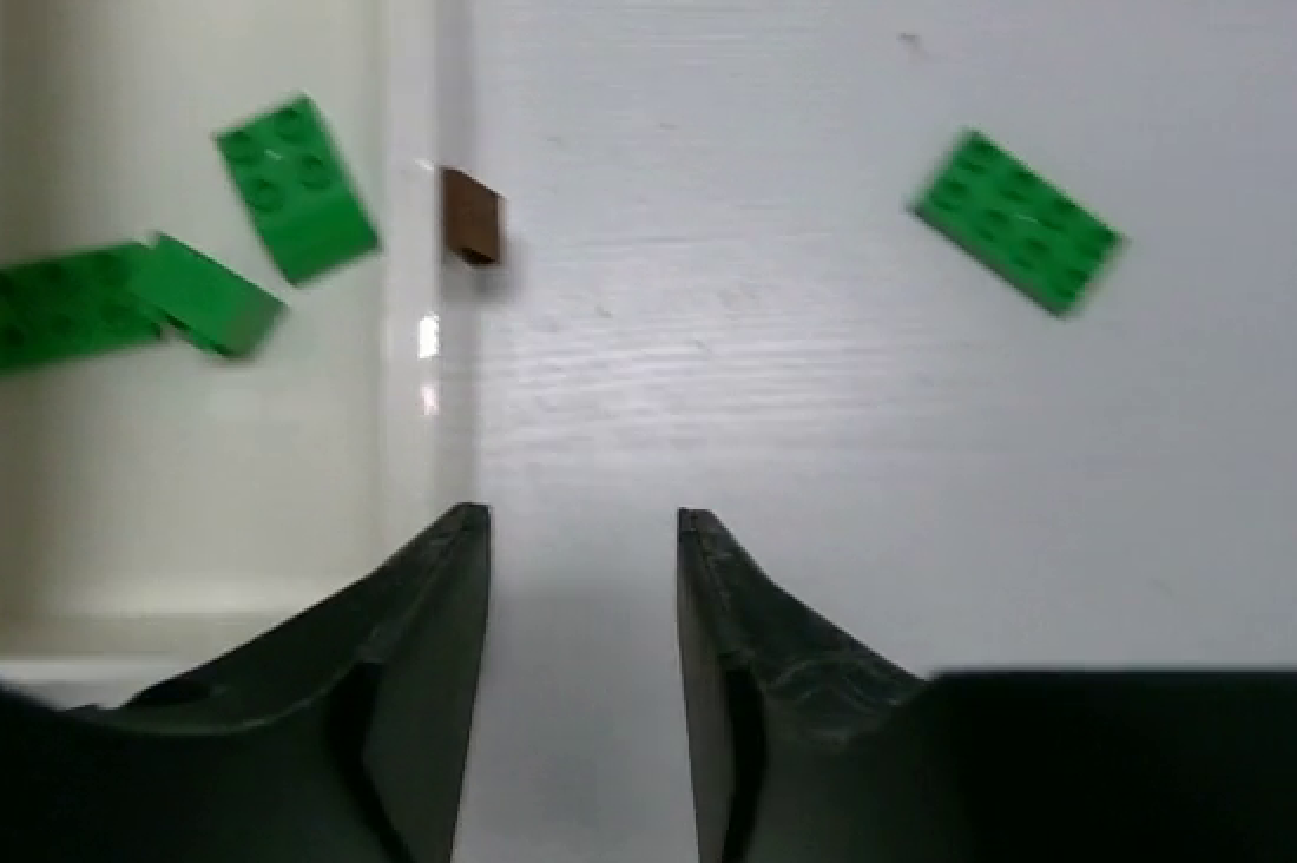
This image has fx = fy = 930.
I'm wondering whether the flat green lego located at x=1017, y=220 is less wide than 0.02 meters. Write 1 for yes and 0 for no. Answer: 0
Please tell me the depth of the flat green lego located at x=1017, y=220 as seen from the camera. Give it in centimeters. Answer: About 30.3 centimeters from the camera.
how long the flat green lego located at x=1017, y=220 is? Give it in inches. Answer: I make the flat green lego located at x=1017, y=220 about 2.5 inches.
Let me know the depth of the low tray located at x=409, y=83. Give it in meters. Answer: The depth is 0.233 meters.
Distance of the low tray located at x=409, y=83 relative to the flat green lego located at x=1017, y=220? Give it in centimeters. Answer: That's roughly 19.8 centimeters.
